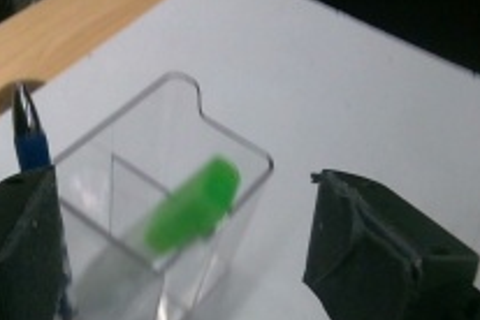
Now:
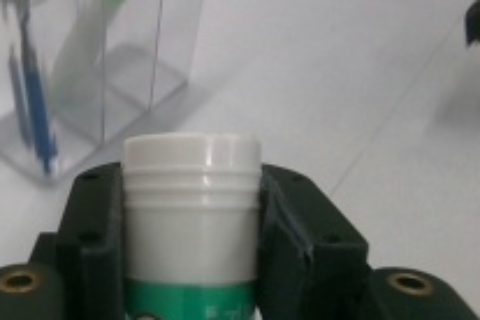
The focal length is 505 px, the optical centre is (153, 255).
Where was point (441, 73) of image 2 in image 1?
out of view
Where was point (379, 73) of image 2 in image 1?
hidden
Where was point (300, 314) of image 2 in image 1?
on the gripper
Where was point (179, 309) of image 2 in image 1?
out of view
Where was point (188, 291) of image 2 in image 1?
out of view
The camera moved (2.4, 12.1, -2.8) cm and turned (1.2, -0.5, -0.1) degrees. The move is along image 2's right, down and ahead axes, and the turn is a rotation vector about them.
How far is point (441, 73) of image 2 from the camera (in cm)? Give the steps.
Same point in image 1: out of view, so can't triangulate
Depth ≈ 34.8 cm
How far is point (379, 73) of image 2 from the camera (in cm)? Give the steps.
Same point in image 1: hidden, so can't triangulate
Depth ≈ 34.2 cm
